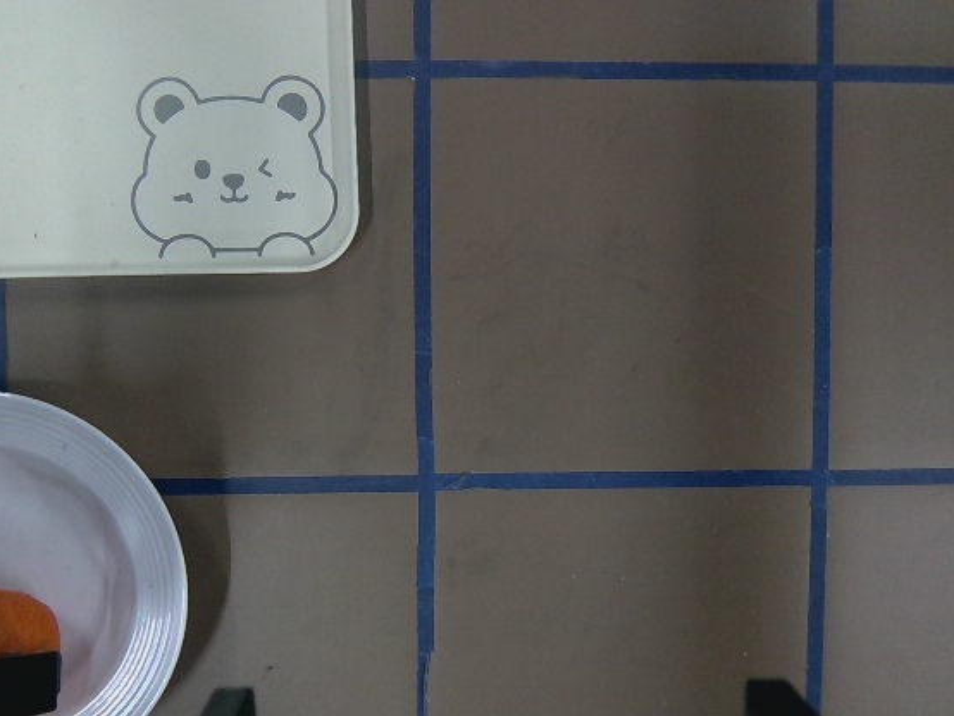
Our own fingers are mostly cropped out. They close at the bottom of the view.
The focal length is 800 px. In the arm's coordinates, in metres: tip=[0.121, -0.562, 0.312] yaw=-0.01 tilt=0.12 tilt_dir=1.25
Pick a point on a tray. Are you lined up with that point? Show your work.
Tray: pixel (55, 140)
Where the gripper would land: (438, 513)
Offset right in the image ≈ -0.213 m
Offset up in the image ≈ 0.218 m
Image right, in the arm's axes = (cos(yaw), sin(yaw)) = (cos(-0.01), sin(-0.01)) = (1.000, -0.010)
Image up, in the arm's axes = (-sin(yaw), cos(yaw)) = (0.010, 1.000)
Move = offset right · image right + offset up · image up = -0.213 · (1.000, -0.010) + 0.218 · (0.010, 1.000) = (-0.211, 0.220) m
Goal = tip + move = (0.121, -0.562) + (-0.211, 0.220) = (-0.090, -0.342) m
Length of the move = √((-0.211)² + 0.220²) = 0.305 m
Lined up (within 0.02 m)? 0.305 ≥ 0.02, so no
